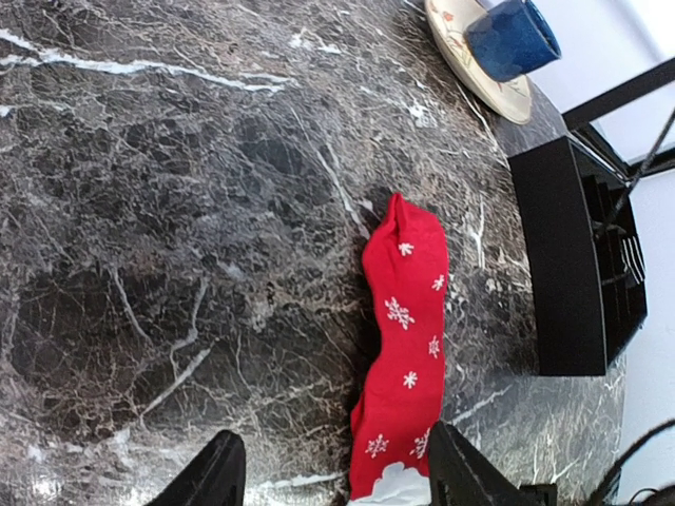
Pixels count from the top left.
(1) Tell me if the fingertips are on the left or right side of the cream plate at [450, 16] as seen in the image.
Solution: Left
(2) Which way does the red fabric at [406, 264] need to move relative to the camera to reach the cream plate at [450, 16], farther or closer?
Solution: Farther
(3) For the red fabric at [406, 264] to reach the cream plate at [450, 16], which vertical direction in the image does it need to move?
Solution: Up
